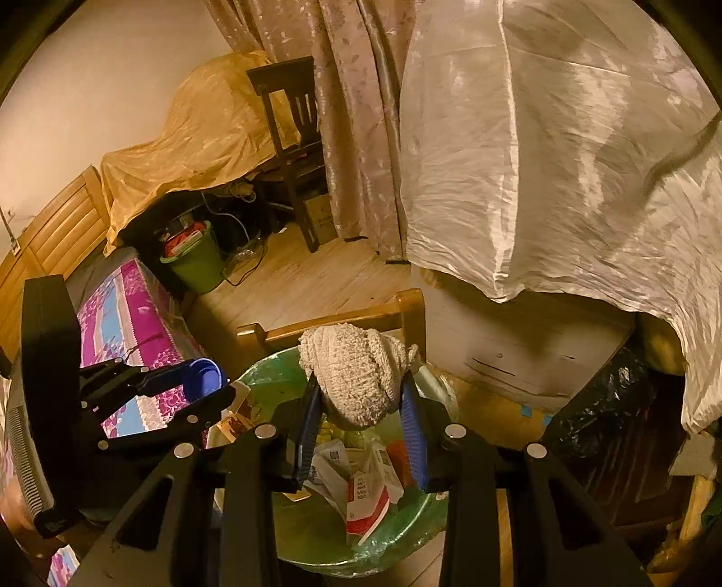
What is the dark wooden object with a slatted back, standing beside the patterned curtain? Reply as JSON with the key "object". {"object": "chair"}
what's the real distance the blue lid @ 202,373 to the rolled beige knitted cloth @ 356,375
Use centimeters. 14.9 cm.
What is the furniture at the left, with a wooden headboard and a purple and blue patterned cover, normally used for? It is normally used for sleeping or resting on.
So how much further back is the blue lid @ 202,373 than the rolled beige knitted cloth @ 356,375, then, in centimeters? 8.1 cm.
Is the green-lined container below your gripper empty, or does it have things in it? It has things in it
